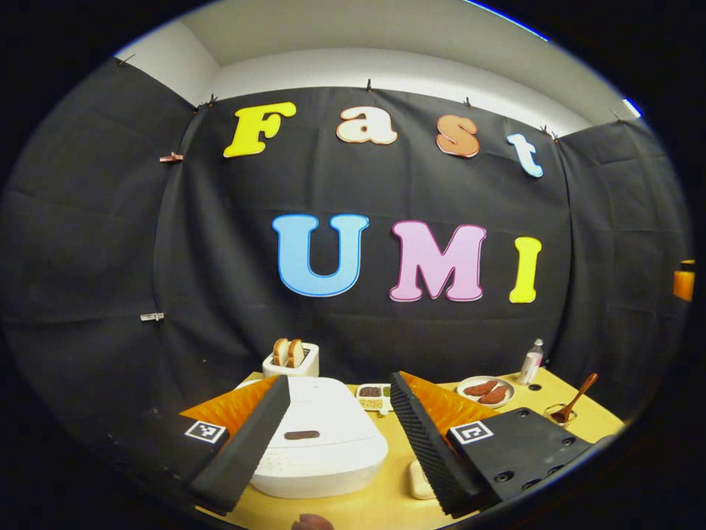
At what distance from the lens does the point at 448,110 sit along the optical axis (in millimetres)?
781

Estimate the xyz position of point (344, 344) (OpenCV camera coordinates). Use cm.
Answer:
(-2.7, 31.8, 78.2)

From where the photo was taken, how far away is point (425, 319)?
0.765 metres

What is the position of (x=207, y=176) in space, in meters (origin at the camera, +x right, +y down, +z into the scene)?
(-0.582, -0.417, 0.760)

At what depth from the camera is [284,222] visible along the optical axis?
0.783 metres

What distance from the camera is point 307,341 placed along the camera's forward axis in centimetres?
78.4

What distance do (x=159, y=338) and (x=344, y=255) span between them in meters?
0.834

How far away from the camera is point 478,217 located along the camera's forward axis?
75.2cm

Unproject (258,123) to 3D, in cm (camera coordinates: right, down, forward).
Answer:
(-39.4, -70.1, 78.1)

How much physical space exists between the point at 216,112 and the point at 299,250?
920mm

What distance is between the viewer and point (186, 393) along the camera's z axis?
26.51 inches

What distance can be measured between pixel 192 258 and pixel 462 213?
1028mm

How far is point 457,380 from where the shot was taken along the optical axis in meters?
0.727

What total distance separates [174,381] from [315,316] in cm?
73.4

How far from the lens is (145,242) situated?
633 millimetres

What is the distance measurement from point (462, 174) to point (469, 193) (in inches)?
3.67

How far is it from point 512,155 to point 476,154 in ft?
0.613

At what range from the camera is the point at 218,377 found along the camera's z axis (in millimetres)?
752
